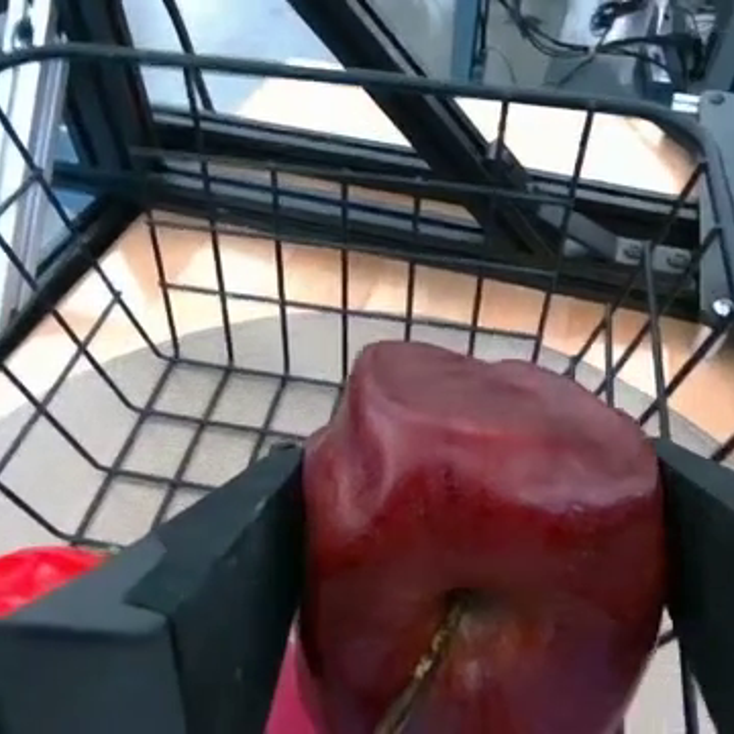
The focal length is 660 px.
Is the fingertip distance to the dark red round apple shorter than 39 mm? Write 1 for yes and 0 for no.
1
